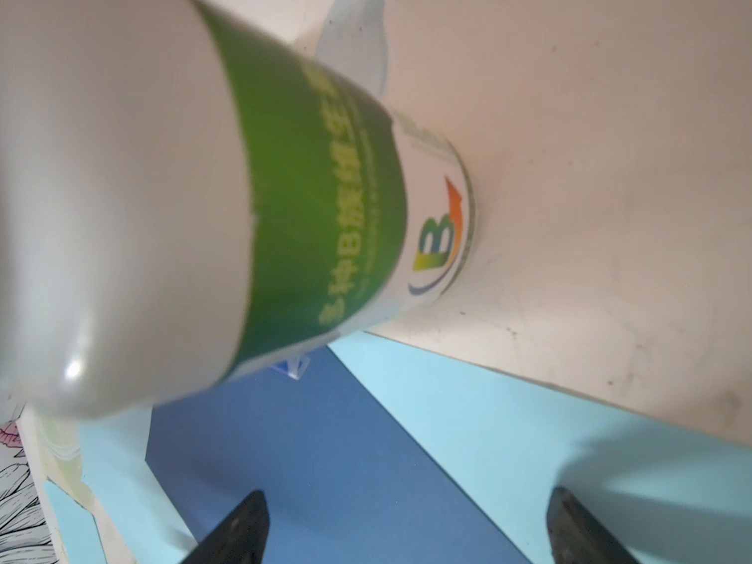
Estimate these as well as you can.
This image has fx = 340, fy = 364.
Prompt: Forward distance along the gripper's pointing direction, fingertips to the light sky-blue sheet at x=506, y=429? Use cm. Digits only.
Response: 1.7

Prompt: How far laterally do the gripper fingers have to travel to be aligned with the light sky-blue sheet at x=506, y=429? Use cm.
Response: right 3.1

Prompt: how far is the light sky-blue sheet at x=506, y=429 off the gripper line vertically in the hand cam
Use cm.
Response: up 1.0

